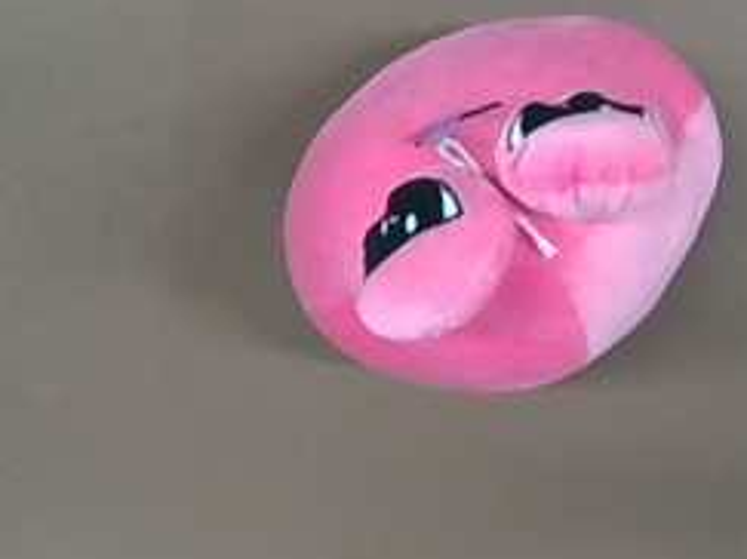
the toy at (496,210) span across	17.9 cm
